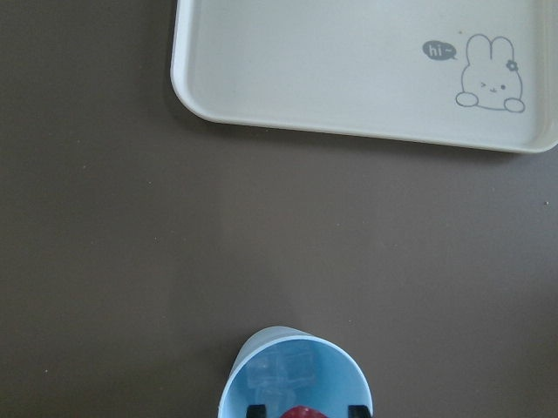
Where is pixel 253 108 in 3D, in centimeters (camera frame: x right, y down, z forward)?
(-1.9, -7.5, 29.5)

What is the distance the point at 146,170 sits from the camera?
0.28 meters

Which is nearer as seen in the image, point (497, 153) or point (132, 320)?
point (132, 320)

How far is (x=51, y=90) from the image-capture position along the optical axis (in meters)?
0.28

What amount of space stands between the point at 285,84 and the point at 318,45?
0.04m

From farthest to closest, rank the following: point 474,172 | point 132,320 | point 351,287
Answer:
point 474,172, point 351,287, point 132,320

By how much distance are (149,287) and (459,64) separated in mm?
290

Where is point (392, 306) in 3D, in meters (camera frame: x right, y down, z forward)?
(0.083, 0.070, 0.296)

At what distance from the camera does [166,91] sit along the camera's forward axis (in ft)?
0.95

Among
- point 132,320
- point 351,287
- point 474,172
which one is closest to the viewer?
point 132,320

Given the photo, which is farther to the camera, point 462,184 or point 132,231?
point 462,184

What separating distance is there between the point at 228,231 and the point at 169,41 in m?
0.14

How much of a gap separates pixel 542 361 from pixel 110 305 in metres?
0.32

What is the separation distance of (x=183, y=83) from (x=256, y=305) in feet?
0.54

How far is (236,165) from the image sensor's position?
291 millimetres

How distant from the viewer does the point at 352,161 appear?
0.994ft

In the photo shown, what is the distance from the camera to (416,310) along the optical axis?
0.30 m

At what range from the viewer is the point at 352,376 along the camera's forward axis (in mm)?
242

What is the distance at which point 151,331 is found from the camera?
10.70 inches

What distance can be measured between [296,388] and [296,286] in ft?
0.23

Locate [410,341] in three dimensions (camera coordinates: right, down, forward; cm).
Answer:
(9.5, 9.5, 29.5)

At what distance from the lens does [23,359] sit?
0.852ft

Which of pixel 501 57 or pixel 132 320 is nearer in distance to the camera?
pixel 132 320
